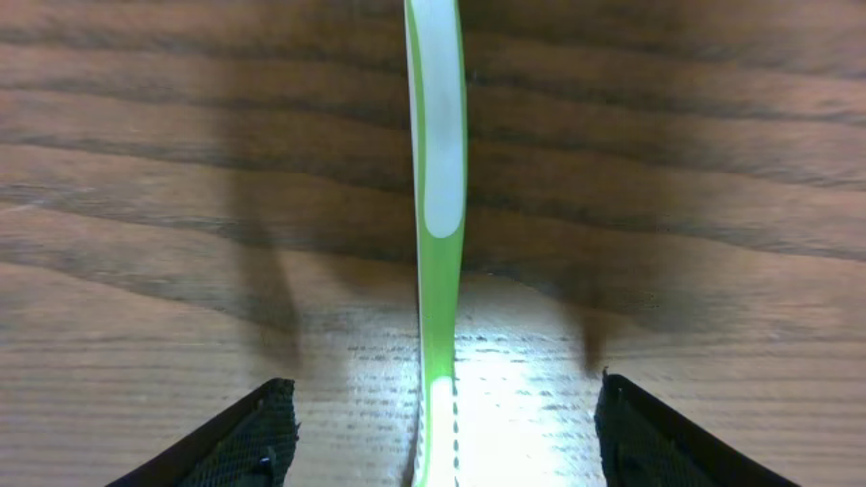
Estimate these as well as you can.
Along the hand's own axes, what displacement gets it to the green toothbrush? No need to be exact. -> Right 0 centimetres / up 7 centimetres / forward 1 centimetre
